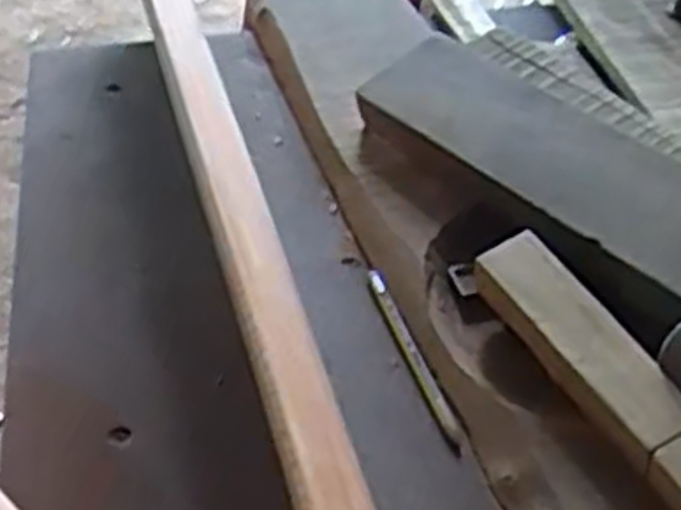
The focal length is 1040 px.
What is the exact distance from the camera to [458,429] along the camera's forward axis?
0.594 metres

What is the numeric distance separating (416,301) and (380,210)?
0.281 ft

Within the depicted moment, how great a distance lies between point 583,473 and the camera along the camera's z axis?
548 millimetres

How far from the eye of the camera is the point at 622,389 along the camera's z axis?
551 millimetres

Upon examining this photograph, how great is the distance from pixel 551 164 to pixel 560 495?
0.709 feet

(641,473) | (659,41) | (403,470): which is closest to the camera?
(641,473)

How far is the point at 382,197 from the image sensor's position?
72.2 cm

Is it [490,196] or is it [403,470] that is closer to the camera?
[403,470]

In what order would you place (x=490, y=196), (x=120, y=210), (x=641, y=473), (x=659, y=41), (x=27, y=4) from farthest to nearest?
(x=27, y=4)
(x=659, y=41)
(x=120, y=210)
(x=490, y=196)
(x=641, y=473)

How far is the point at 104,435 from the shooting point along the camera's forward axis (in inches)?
23.25

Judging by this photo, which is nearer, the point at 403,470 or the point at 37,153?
the point at 403,470

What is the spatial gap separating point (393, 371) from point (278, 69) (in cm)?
31.1

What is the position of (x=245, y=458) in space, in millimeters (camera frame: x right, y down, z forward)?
(-53, 113, 570)

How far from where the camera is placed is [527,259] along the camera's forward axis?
61.4 centimetres

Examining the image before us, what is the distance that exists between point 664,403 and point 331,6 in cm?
49.7

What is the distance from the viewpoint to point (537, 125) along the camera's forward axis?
685 mm

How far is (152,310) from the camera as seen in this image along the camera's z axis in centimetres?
67.6

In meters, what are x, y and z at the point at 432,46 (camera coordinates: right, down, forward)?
(0.066, -0.153, 0.784)

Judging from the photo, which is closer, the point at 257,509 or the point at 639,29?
the point at 257,509

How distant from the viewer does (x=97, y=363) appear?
0.629 m

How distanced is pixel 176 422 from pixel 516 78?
342 millimetres

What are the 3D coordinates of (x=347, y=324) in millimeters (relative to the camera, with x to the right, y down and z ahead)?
(4, 45, 662)

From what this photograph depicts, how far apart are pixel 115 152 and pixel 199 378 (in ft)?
0.815
